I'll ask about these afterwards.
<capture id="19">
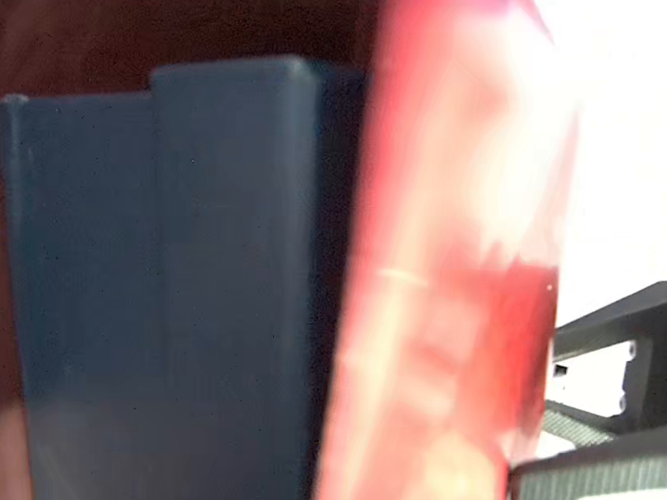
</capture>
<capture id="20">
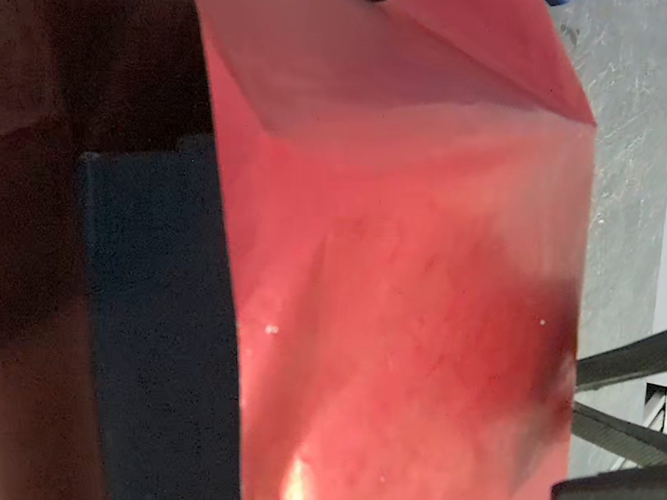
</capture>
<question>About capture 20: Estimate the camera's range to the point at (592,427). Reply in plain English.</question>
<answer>The point at (592,427) appears at a camera distance of 214 millimeters.</answer>
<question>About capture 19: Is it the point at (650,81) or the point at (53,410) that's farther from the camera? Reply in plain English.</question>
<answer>Ranking the point at (650,81) and the point at (53,410) by depth, the farther comes out as the point at (650,81).</answer>
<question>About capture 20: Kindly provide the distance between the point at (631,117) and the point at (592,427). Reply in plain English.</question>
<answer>The vector from the point at (631,117) to the point at (592,427) has a length of 323 millimeters.</answer>
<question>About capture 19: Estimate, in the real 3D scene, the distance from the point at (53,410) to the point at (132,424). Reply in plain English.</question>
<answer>The Euclidean distance from the point at (53,410) to the point at (132,424) measures 25 millimeters.</answer>
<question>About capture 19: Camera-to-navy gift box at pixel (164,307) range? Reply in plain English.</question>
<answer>In camera coordinates, the navy gift box at pixel (164,307) has a depth of 86 millimeters.</answer>
